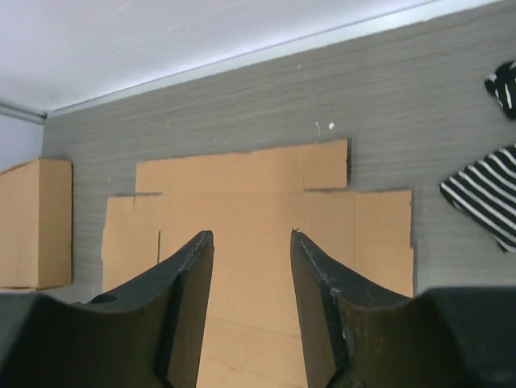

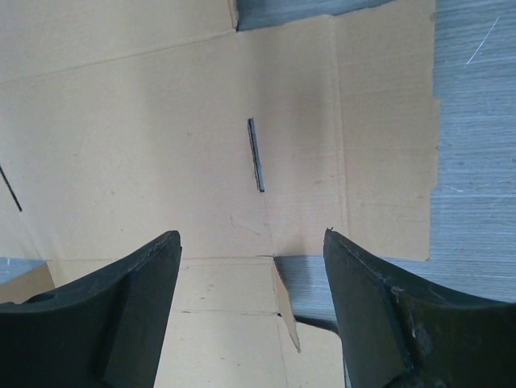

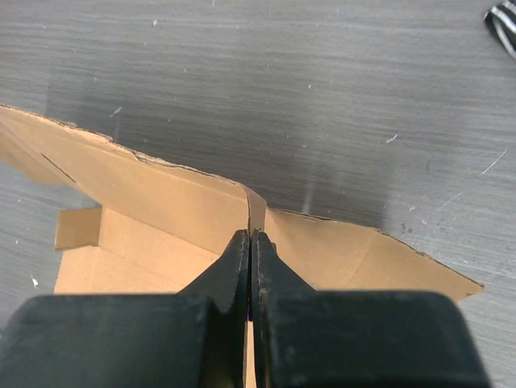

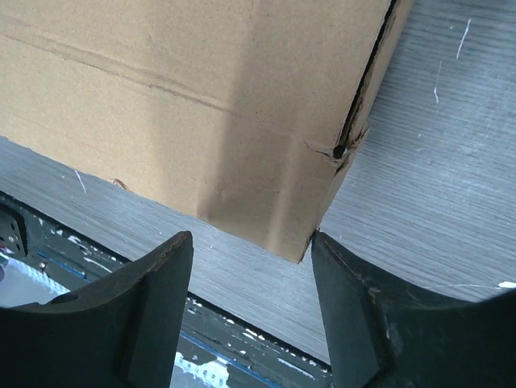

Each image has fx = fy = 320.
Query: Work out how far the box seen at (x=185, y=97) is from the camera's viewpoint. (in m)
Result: 0.125 m
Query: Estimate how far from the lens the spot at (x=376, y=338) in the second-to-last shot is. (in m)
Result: 0.031 m
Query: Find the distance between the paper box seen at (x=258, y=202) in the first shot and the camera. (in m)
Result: 0.435 m
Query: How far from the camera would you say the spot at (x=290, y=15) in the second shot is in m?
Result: 0.214 m
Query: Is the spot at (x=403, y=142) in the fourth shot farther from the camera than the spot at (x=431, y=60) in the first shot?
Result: No
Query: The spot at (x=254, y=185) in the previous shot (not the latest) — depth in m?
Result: 0.364 m
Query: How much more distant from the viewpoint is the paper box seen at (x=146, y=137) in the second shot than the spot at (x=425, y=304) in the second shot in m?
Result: 0.209 m
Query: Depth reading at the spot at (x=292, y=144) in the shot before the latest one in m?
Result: 0.349 m
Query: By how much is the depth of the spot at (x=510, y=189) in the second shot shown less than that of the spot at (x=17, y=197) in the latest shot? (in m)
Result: 0.164 m
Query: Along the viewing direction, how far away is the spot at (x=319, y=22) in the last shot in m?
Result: 0.097 m
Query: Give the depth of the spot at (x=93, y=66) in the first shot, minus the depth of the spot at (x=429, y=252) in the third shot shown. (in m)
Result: 0.229 m
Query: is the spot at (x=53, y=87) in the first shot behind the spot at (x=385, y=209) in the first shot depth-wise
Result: Yes
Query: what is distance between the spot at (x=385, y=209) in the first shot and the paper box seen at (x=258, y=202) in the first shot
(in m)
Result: 0.164 m
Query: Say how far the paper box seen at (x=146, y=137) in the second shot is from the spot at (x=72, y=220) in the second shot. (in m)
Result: 0.131 m
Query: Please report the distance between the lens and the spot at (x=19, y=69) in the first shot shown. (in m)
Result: 0.570 m
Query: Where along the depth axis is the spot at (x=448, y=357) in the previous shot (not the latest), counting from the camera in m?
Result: 0.030 m
